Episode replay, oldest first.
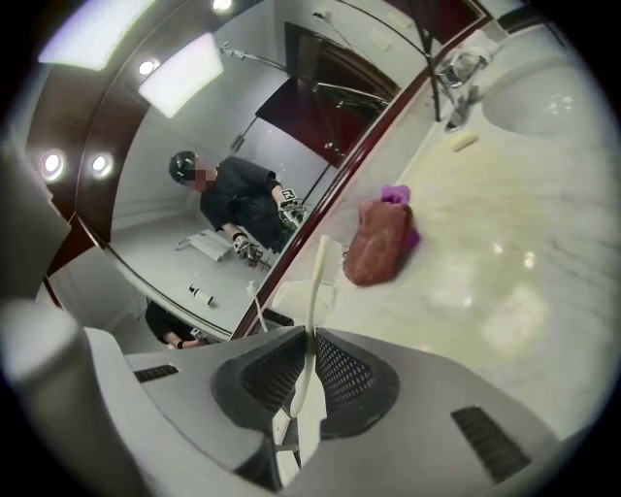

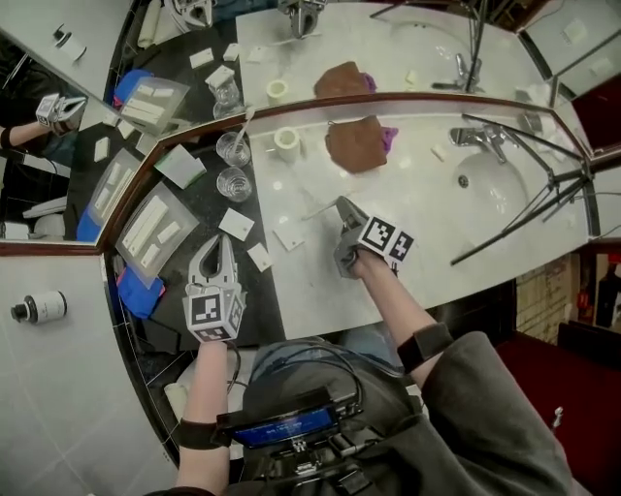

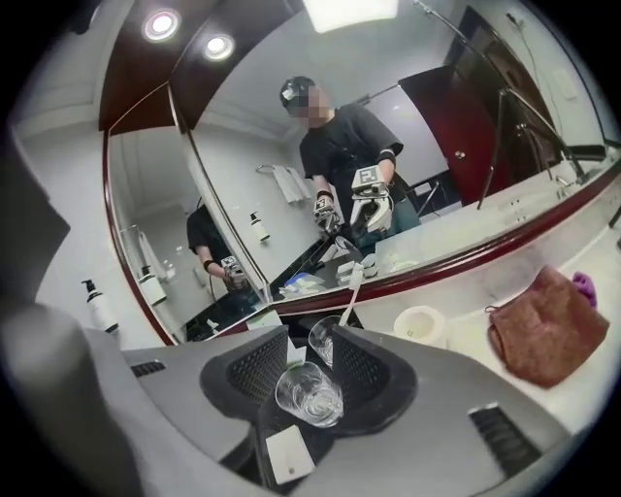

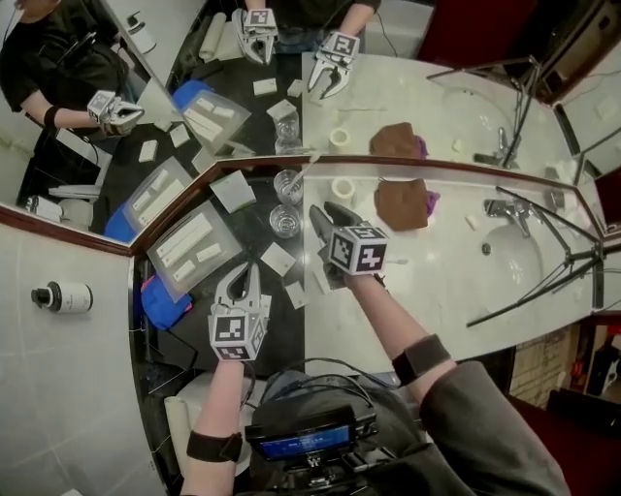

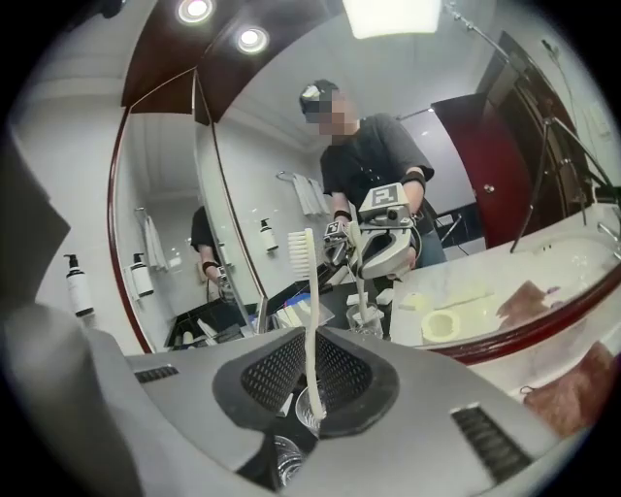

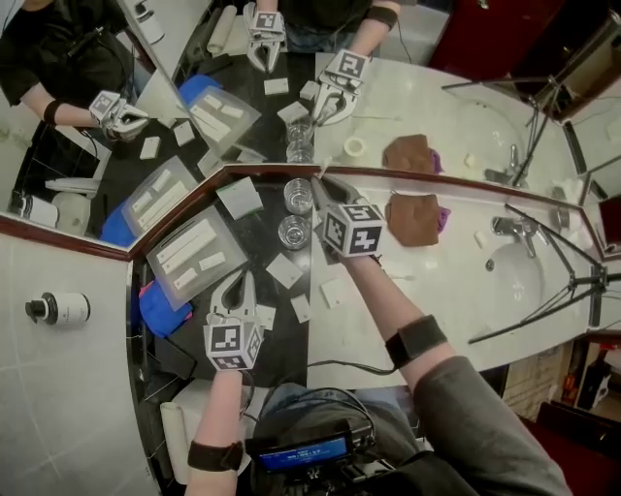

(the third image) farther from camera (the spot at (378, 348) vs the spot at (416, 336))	the spot at (416, 336)
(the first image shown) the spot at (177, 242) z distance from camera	40.8 in
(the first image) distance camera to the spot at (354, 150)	11.5 in
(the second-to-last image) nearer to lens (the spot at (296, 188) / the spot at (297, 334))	the spot at (297, 334)
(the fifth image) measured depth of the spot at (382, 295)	19.2 in
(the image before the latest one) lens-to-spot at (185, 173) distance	44.2 in
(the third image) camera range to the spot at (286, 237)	40.5 in
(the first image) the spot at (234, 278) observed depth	46.7 in
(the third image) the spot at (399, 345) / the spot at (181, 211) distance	83.1 in
